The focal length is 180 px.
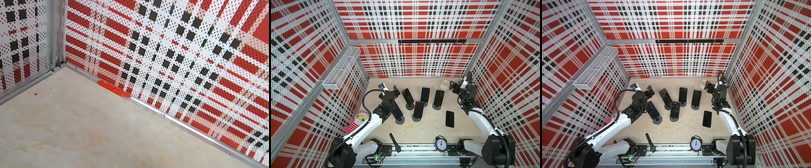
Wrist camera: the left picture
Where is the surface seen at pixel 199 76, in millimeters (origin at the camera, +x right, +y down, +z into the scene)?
(197, -19, 512)

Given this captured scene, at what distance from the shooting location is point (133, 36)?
53.4 centimetres

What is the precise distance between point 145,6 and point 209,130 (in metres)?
0.423

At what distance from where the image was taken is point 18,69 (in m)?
0.549

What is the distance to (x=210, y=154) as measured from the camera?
1.591 ft

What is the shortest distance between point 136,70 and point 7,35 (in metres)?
0.325

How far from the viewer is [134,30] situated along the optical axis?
525 millimetres

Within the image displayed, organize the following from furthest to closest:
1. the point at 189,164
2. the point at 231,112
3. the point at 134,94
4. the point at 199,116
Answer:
1. the point at 134,94
2. the point at 199,116
3. the point at 231,112
4. the point at 189,164

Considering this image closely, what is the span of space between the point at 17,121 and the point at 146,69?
34.5 cm

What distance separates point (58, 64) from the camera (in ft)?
2.110

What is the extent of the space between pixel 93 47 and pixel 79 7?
108 millimetres

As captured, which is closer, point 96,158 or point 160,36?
point 96,158

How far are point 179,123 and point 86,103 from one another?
29.7cm

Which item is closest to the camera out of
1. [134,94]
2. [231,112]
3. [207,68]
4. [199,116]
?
[207,68]

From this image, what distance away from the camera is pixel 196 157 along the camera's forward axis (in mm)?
463

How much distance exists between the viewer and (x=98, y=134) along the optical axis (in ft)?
1.460

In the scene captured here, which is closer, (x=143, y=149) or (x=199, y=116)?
(x=143, y=149)

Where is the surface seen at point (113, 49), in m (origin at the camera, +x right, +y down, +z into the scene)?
(-0.057, -0.096, 0.578)

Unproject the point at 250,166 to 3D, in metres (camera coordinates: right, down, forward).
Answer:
(0.387, 0.258, 0.519)

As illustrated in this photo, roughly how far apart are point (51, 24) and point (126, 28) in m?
0.213

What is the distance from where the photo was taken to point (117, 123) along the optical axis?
1.586 feet

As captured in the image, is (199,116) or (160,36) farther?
(199,116)

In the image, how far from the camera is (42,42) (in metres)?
0.587
